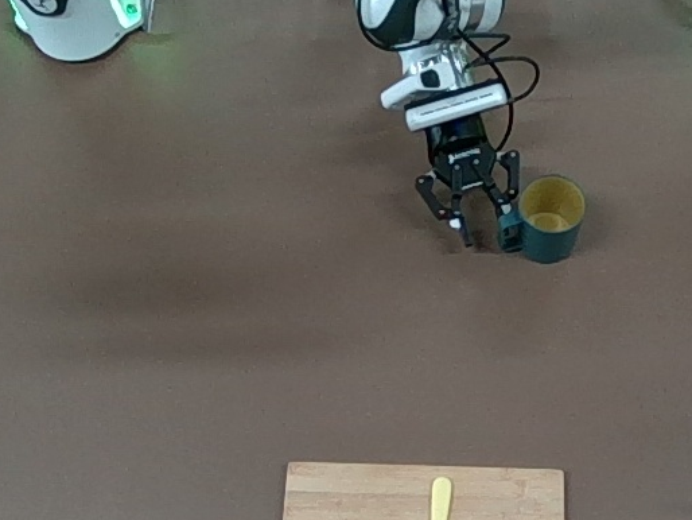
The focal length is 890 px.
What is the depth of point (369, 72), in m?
1.271
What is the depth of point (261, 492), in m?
1.069
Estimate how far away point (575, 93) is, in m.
1.258
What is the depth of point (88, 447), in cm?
109.1
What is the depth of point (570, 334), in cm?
113.2
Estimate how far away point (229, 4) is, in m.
1.326
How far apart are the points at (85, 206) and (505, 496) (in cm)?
68.7
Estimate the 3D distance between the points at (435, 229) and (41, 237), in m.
0.531
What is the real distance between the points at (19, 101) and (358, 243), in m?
0.545
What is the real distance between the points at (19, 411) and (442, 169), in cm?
61.1
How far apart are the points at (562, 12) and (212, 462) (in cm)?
80.4
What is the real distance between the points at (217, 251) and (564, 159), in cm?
48.8
